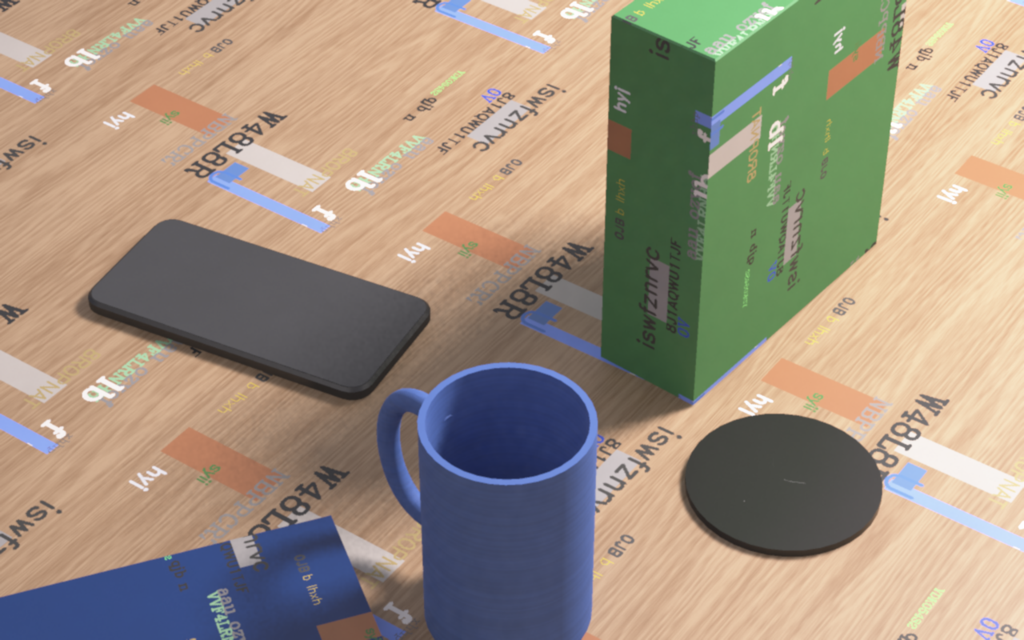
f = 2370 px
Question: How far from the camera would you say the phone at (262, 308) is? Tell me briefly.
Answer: 115.5 cm.

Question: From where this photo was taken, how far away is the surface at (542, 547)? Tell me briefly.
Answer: 94.4 cm.

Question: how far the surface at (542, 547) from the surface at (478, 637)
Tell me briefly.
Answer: The distance is about 5.8 cm.

